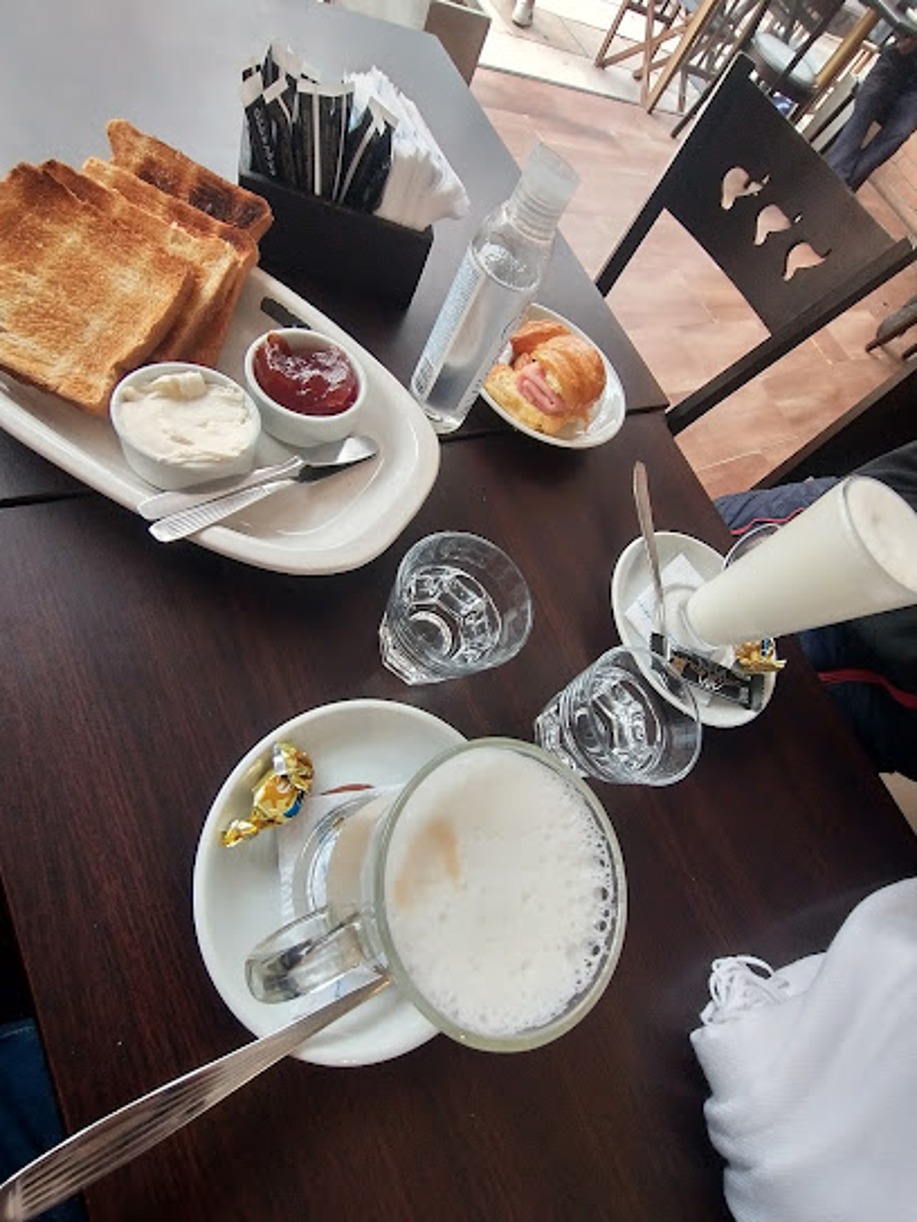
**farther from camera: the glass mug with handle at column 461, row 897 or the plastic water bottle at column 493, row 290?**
plastic water bottle

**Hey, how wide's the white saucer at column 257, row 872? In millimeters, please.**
134

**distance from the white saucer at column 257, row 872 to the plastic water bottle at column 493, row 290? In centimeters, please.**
30

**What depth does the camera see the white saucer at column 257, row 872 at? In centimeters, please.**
40

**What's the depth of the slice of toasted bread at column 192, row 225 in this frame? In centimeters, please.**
52

